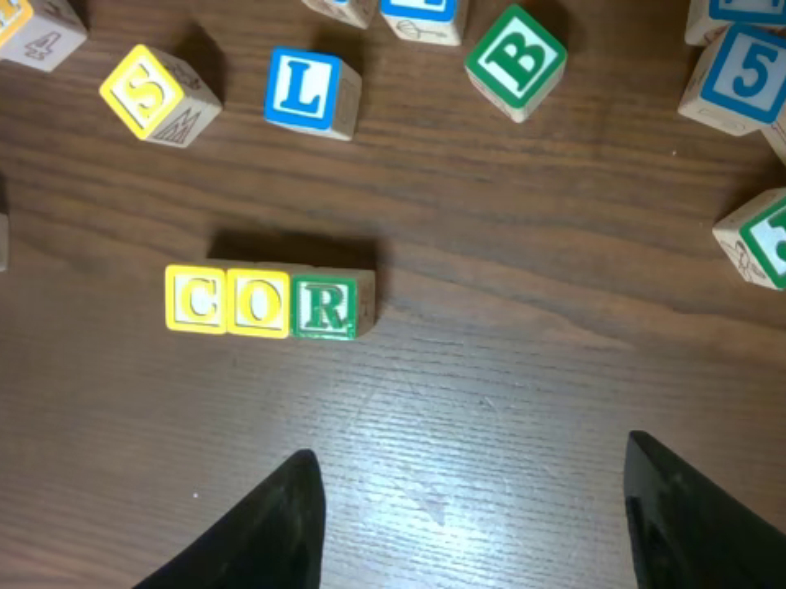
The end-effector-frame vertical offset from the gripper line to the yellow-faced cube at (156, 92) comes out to 0.055 metres up.
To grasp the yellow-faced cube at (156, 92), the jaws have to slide left.
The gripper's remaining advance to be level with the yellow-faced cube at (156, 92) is 0.170 metres.
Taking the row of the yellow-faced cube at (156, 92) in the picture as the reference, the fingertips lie below it.
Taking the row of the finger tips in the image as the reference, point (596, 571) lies below it.
